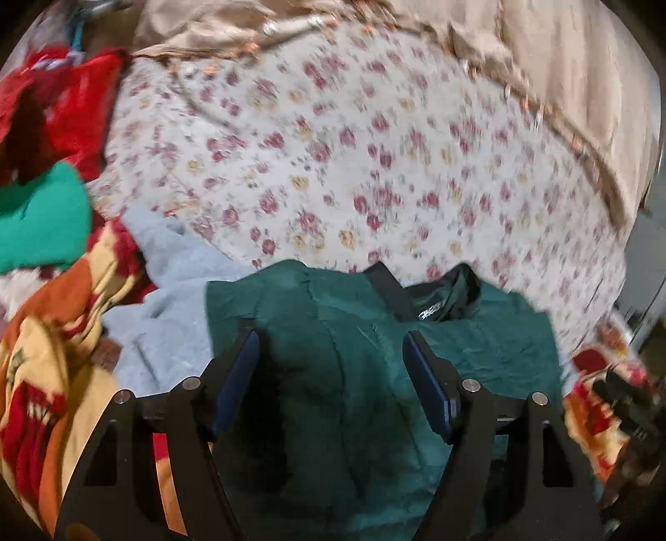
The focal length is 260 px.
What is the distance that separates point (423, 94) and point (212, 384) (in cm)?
46.4

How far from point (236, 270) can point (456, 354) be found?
0.266 metres

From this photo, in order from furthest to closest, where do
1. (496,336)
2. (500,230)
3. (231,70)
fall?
(500,230) > (231,70) > (496,336)

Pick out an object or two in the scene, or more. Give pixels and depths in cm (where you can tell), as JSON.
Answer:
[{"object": "dark green shirt", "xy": [341, 375]}, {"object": "flowered sheet", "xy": [354, 167], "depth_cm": 35.9}, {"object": "plain tan cover", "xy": [575, 83]}]

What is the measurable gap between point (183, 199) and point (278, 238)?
16.0 cm

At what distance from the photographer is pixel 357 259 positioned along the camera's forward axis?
0.353 metres

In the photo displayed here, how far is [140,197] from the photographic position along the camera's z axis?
318 millimetres

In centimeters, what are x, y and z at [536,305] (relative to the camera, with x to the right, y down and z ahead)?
(42.4, 6.8, 39.7)

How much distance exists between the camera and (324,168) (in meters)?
0.360

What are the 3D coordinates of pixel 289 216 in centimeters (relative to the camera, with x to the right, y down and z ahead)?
(-5.6, -7.8, 34.8)

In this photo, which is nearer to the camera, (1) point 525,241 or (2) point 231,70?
(2) point 231,70

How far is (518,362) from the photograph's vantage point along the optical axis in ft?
0.750

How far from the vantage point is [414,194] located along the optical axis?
359 mm

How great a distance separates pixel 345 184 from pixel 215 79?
0.303 meters

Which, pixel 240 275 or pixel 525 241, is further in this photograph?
pixel 525 241

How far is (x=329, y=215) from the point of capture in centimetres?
35.5

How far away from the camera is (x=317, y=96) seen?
33.5cm

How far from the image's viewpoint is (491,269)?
0.382 meters
